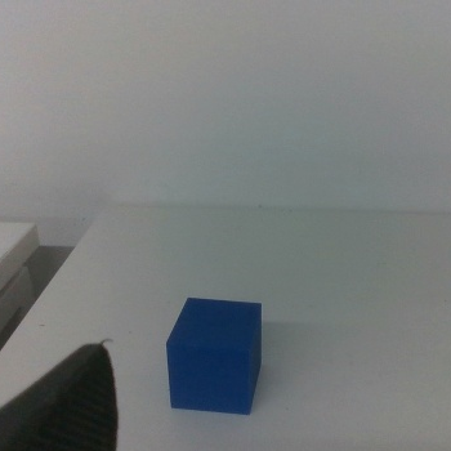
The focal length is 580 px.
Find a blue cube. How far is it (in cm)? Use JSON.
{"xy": [214, 355], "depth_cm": 34.3}
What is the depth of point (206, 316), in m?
0.369
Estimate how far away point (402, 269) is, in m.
0.529
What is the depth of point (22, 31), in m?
0.575
